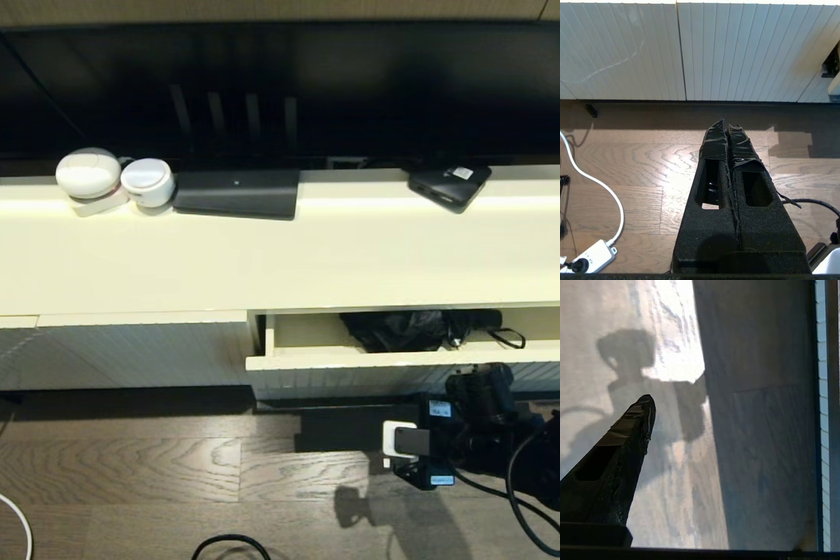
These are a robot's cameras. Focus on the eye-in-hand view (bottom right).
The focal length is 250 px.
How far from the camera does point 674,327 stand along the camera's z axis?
1.212ft

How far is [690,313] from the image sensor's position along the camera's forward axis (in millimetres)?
366

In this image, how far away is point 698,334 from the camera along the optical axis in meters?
0.37

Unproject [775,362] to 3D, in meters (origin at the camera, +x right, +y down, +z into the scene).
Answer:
(0.121, -0.092, 0.390)

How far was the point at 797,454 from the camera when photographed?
0.43 meters

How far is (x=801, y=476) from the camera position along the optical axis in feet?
1.45

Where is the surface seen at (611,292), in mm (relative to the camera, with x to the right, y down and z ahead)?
(-119, -172, 354)

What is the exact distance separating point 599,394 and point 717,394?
17.4cm

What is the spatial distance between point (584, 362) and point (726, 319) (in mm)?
212

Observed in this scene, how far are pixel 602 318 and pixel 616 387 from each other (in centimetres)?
9.5

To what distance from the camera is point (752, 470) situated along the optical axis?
433 millimetres

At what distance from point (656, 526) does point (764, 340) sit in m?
0.36

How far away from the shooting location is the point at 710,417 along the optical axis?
0.41m

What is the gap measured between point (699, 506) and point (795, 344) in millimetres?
317

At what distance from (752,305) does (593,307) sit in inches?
8.72

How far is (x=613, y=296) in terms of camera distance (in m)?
0.35

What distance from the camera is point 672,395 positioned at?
393 millimetres

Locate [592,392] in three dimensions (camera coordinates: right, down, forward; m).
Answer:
(-0.154, -0.039, 0.381)
